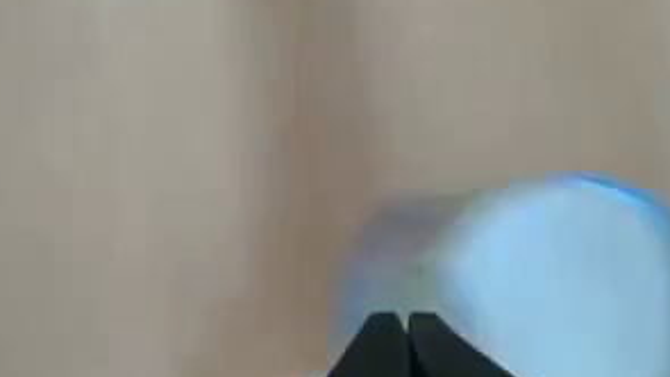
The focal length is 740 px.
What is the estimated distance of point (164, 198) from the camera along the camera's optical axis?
1.241ft

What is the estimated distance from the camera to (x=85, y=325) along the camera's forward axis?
0.367 metres

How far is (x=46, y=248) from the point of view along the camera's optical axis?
1.205 ft

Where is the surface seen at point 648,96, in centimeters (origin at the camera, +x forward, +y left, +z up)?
(26.0, -11.0, 3.2)

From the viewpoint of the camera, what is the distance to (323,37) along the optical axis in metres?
0.397

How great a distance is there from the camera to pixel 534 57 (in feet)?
0.835

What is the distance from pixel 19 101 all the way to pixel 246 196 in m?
0.124

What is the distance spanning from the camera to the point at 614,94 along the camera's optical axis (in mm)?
258

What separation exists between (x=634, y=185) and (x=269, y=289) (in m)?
0.195

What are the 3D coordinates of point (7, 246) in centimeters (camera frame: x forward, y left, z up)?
(36.4, 16.4, -2.9)

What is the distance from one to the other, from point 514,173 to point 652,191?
0.052 meters

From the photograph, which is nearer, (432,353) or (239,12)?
(432,353)

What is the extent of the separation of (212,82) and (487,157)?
0.184m

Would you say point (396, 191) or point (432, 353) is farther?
point (396, 191)

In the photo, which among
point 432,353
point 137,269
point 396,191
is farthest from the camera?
point 137,269

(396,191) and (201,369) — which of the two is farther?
(201,369)

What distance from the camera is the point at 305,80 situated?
1.293 feet

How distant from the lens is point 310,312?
1.266ft

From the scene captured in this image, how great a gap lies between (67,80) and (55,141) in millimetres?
32

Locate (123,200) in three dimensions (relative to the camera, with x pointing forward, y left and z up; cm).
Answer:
(37.5, 10.8, -0.7)

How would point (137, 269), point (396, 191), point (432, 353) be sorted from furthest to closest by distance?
point (137, 269)
point (396, 191)
point (432, 353)

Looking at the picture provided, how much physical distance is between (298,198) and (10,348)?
16.4cm

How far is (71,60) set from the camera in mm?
376
